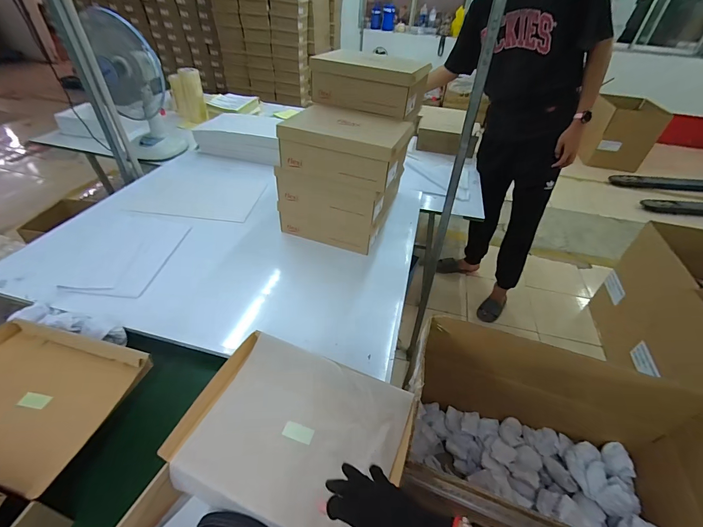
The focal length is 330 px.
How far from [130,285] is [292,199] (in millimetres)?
536

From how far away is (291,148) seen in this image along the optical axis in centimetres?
97.2

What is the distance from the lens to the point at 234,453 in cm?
53.9

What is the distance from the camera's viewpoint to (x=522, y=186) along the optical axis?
66.95 inches

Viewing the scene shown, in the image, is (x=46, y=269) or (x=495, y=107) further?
(x=495, y=107)

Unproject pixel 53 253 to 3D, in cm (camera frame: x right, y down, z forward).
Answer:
(-91.2, -3.2, 99.9)

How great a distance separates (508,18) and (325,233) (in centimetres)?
123.5

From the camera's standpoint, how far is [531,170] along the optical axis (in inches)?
64.09

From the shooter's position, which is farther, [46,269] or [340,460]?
[46,269]

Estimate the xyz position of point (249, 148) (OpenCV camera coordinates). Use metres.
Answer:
(-0.586, -0.656, 1.867)

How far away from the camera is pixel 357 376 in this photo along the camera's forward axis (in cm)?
60.9

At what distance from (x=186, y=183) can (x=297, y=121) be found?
1.11 metres

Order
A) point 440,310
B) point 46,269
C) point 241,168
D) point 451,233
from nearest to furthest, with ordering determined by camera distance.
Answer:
1. point 46,269
2. point 241,168
3. point 440,310
4. point 451,233

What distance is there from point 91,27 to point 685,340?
2.80m

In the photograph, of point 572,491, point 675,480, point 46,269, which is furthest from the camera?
point 46,269

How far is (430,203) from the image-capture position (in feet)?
4.83

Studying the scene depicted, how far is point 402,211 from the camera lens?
4.522 ft

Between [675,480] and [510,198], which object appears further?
[510,198]

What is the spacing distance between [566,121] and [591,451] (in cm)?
128.0

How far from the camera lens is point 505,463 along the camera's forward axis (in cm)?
89.9

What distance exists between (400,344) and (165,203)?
4.810ft

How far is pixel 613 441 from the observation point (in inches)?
35.16

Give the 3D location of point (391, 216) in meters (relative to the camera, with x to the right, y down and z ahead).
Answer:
(0.164, -0.194, 1.343)
